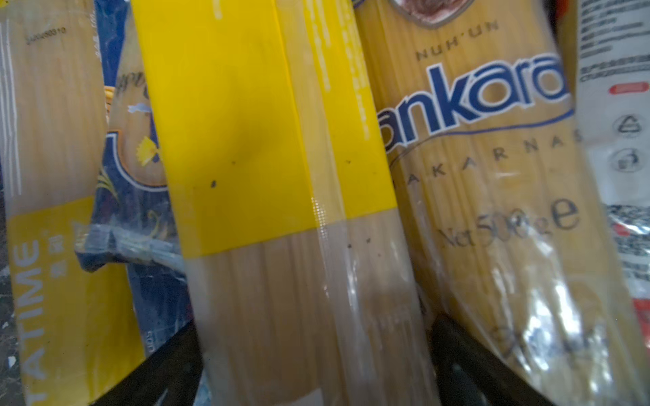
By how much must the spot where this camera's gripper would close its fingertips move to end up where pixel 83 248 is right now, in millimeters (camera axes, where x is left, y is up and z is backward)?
(100, 30, -4)

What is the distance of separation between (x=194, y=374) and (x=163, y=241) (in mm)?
48

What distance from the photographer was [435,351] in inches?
3.50

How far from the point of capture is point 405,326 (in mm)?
79

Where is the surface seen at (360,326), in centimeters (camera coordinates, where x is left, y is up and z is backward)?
(-1.4, -4.0, -7.5)

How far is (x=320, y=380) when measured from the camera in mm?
71

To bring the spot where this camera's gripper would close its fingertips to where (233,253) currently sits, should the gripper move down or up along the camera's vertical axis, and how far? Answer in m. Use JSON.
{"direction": "up", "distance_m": 0.034}

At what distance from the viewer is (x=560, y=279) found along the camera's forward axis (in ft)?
0.25

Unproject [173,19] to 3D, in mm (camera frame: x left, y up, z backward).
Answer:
(48, 54, -75)

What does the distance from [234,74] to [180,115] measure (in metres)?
0.02

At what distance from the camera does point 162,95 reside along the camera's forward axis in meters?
0.08

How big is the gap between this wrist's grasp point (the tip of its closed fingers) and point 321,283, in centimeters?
3.1

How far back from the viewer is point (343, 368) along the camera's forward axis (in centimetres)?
7.2

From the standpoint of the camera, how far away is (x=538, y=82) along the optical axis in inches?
3.19

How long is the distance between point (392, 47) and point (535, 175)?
6.8 centimetres

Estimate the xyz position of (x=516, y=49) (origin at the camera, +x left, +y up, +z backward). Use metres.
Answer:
(-0.073, 0.050, -0.084)

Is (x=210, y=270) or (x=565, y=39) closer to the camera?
(x=210, y=270)

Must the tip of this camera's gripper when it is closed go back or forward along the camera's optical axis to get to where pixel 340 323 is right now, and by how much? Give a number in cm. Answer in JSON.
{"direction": "back", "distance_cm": 2.0}

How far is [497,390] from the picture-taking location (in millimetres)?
62

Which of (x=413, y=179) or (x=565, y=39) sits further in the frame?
(x=565, y=39)

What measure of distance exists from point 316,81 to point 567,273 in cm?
10.5

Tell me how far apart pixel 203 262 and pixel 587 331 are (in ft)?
0.42

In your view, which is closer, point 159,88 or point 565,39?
point 159,88

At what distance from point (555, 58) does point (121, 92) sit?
0.17m

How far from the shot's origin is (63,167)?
13.6 centimetres
